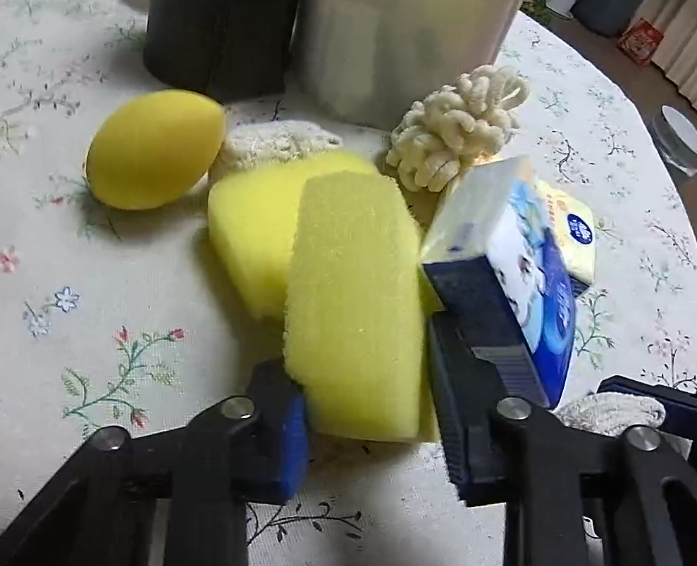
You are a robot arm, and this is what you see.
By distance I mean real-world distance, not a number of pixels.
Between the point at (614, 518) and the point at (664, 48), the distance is 3189 mm.
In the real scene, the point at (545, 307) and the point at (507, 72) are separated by 100 mm, point to point.
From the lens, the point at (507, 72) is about 152 mm away.
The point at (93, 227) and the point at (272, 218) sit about 73 mm from each other.
